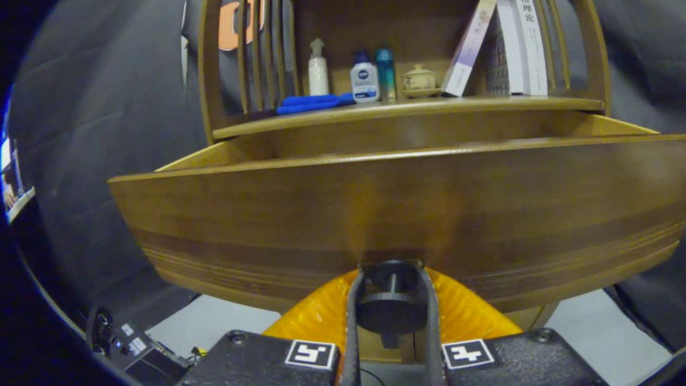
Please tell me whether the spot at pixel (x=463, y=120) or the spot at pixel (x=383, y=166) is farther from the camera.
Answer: The spot at pixel (x=463, y=120)
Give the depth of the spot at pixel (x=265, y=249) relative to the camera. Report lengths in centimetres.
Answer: ~15.8 centimeters
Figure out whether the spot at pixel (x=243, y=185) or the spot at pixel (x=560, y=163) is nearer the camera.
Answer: The spot at pixel (x=560, y=163)
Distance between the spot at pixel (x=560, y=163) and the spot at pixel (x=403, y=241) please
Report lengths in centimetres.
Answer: ~9.6 centimeters
